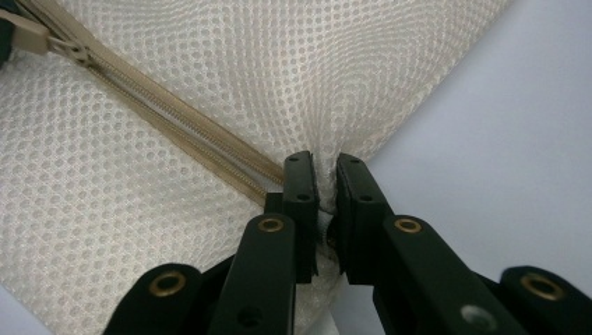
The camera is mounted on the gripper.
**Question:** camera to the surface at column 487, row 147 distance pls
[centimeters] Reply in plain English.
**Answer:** The depth of the surface at column 487, row 147 is 13.8 centimeters.

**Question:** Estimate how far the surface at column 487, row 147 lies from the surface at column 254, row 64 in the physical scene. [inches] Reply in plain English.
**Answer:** Straight-line distance, the surface at column 254, row 64 to the surface at column 487, row 147: 4.3 inches.

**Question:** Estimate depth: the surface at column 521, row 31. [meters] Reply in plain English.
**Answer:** The surface at column 521, row 31 has a depth from the camera of 0.168 meters.

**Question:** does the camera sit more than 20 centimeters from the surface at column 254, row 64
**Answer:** no

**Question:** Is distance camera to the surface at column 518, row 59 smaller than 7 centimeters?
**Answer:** no

